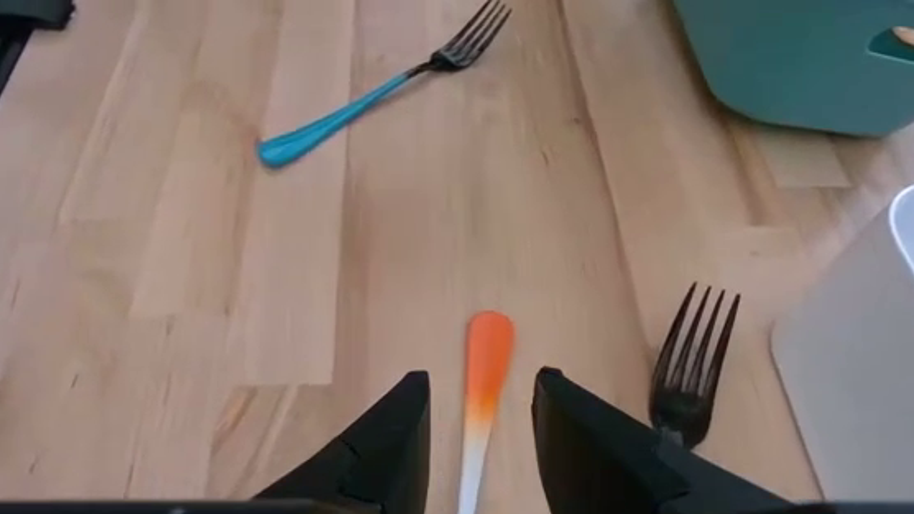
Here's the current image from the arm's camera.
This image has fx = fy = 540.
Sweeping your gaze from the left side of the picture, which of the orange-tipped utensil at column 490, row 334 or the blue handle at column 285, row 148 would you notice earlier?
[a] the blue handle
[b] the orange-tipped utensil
a
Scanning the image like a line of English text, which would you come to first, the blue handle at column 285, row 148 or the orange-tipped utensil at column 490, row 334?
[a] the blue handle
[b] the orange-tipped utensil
a
